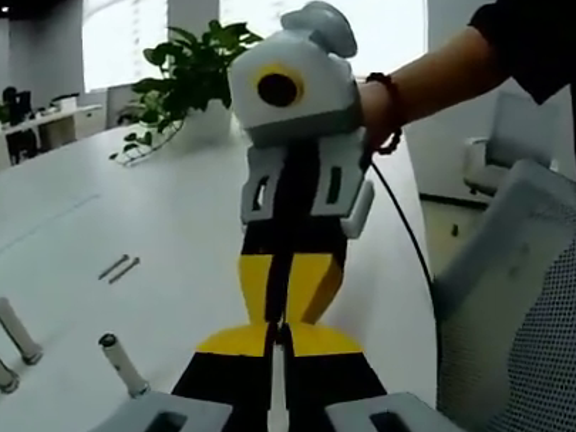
measured depth of the spot at (151, 149) - 0.77 meters
estimated depth of the spot at (434, 6) - 1.70 meters
larger camera distance the spot at (57, 29) or the spot at (480, 273) - The spot at (57, 29)
the spot at (329, 93) distance from viewpoint - 0.16 meters
